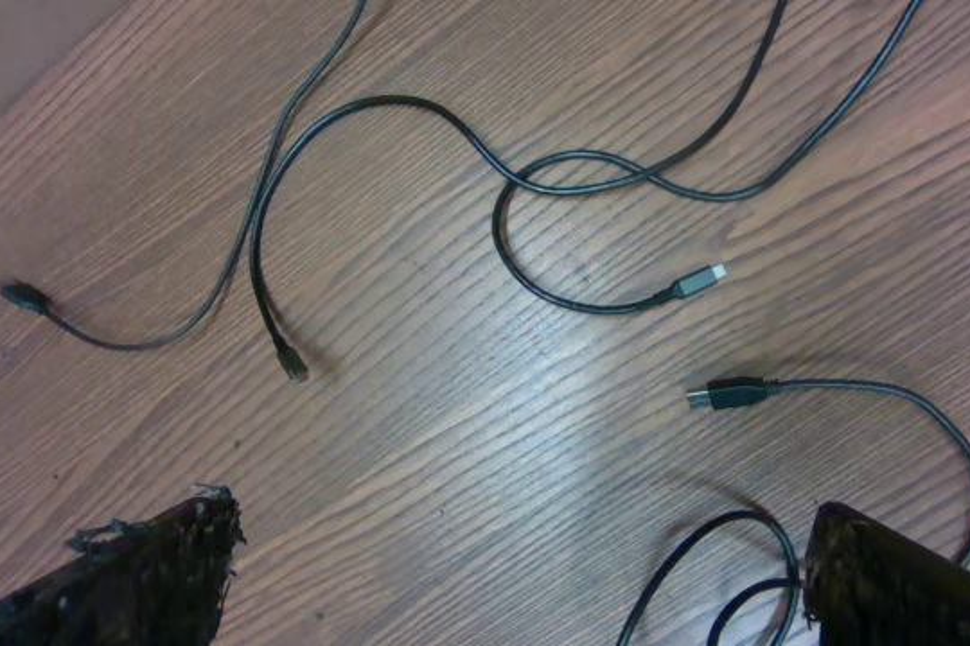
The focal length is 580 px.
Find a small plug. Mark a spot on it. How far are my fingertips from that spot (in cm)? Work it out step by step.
Where the fingertips would meet: pixel (525, 534), depth ≈ 9.5 cm
Small plug: pixel (22, 295), depth ≈ 40.2 cm
Ahead = object depth - fingertip depth = 40.2 - 9.5 = 30.7 cm
Right of the fingertips ≈ -35.1 cm
Down from the fingertips ≈ -5.2 cm
Straight-line distance = √(ahead² + right² + down²) = √(30.7² + (-35.1)² + (-5.2)²) = 46.9 cm
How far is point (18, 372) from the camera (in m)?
0.409
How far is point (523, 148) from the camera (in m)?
0.352
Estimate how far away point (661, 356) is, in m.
0.331
